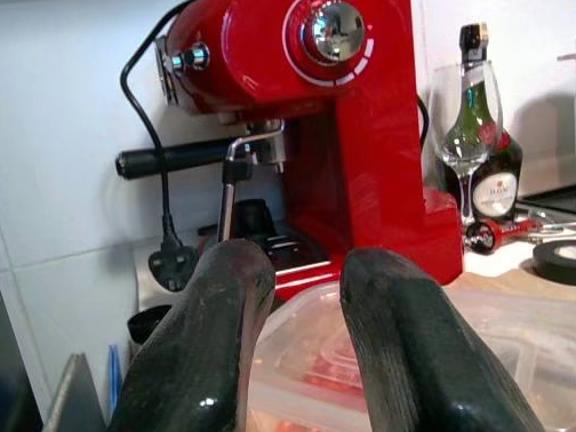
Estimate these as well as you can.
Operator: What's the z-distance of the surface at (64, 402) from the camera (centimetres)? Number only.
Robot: 46.9
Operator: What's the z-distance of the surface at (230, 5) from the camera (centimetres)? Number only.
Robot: 35.1
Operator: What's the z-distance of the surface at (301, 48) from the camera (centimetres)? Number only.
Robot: 36.6
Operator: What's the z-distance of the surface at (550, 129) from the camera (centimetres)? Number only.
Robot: 74.0
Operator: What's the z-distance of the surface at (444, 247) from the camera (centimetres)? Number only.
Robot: 44.7
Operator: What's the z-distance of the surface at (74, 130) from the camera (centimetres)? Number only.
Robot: 52.2
